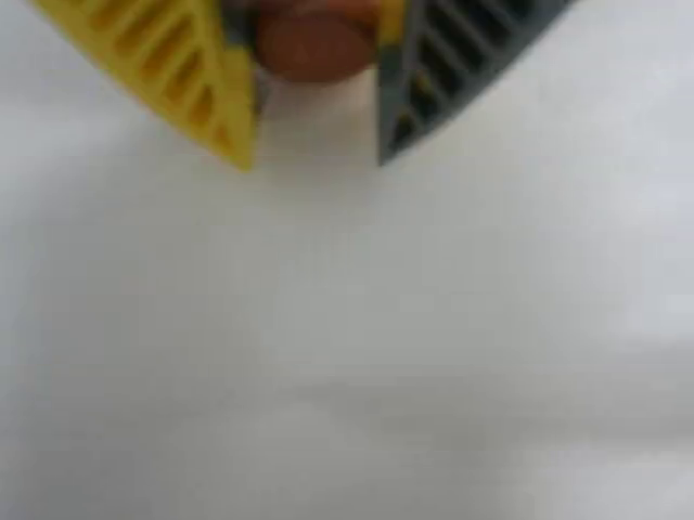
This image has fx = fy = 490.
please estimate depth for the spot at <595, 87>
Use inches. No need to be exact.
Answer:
5 in
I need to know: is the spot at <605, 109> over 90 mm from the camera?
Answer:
yes
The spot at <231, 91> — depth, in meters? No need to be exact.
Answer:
0.09 m
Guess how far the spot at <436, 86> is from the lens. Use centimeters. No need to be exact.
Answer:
9 cm
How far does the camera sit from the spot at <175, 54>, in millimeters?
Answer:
84 mm
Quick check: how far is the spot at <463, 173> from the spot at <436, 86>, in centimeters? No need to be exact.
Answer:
4 cm
